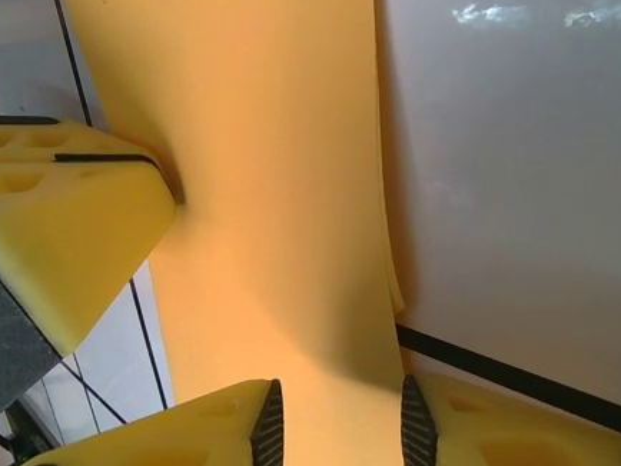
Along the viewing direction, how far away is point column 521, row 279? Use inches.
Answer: That's 2.8 inches.
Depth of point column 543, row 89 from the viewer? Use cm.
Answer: Point column 543, row 89 sits about 6.0 centimetres away.
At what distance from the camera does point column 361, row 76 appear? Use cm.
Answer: That's 7.9 centimetres.
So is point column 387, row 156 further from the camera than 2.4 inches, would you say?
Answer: yes
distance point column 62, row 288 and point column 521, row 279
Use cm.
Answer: They're about 8.7 centimetres apart.
